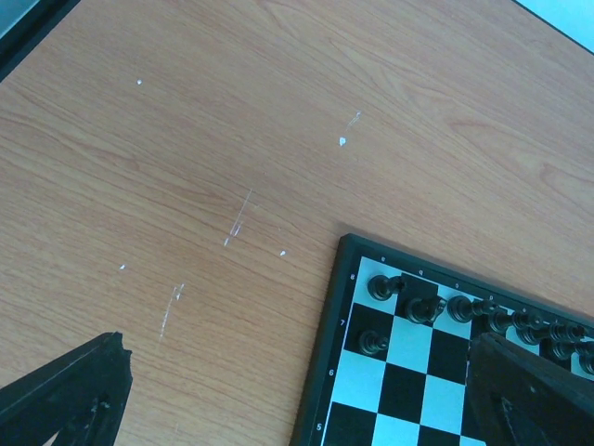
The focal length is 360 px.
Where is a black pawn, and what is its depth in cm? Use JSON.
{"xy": [372, 343], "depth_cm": 23.2}
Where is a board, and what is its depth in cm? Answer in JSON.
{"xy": [401, 395], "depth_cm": 23.7}
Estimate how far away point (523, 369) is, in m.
0.075
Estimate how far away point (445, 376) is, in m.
0.249
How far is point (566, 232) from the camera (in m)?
0.341
